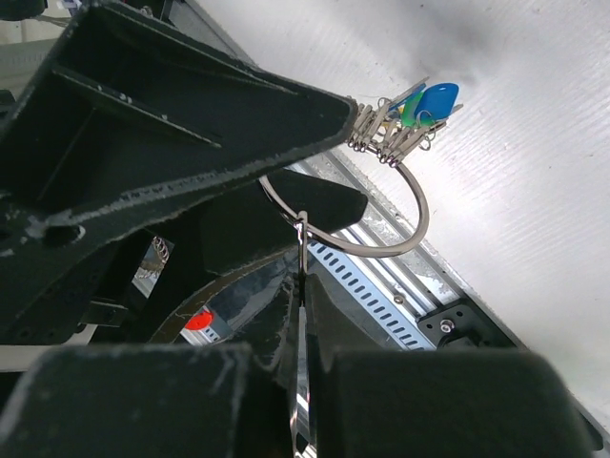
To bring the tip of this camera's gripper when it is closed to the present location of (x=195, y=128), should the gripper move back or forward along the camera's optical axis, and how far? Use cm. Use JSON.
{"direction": "back", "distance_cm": 5.1}

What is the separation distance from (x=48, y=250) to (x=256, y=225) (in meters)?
0.084

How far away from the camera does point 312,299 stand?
0.106 metres

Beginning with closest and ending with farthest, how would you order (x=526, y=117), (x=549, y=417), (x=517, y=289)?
(x=549, y=417) < (x=526, y=117) < (x=517, y=289)

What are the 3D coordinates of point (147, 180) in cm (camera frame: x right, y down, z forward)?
(-4.3, -1.4, 9.9)

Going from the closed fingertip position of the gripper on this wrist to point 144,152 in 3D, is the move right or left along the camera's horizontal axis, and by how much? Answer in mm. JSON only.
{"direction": "left", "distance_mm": 43}

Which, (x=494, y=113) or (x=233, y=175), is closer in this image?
(x=233, y=175)

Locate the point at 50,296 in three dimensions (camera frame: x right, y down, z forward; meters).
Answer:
(-0.087, 0.022, 0.125)

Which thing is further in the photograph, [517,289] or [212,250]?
[517,289]

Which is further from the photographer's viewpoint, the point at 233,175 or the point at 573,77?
the point at 573,77

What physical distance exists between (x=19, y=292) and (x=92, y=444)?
0.087 meters

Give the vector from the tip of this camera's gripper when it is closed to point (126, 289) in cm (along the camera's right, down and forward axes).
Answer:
(-8.4, 1.0, 2.7)

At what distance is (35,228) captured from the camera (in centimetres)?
8.9

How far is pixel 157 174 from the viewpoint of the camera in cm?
9.9

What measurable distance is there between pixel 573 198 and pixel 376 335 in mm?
262

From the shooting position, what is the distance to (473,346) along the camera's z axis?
1.224 feet

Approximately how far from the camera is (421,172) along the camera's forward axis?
1.037ft

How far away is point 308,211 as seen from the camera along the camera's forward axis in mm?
161

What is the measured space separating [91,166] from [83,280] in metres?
0.053

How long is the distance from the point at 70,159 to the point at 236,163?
0.165 feet

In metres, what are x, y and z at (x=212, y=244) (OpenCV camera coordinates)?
(-0.042, 0.006, 0.167)

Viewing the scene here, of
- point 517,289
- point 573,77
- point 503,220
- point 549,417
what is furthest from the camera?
point 517,289

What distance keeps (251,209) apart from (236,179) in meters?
0.070

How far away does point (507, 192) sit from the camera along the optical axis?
11.31 inches

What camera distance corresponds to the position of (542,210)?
281 mm

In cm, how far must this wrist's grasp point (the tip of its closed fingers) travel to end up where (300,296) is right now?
3.7

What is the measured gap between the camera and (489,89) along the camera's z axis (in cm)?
25.8
